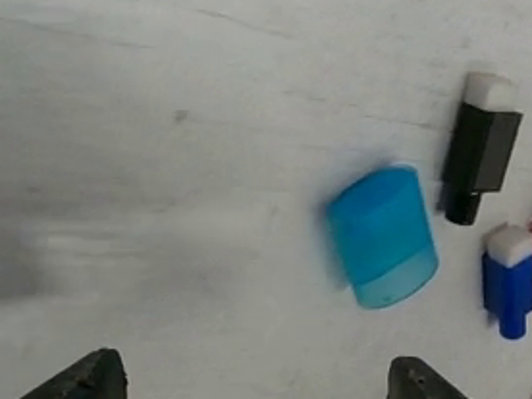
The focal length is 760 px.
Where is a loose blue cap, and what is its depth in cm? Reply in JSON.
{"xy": [382, 234], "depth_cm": 19.2}
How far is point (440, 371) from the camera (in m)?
0.26
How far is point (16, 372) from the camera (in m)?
0.17
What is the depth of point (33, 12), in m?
0.14
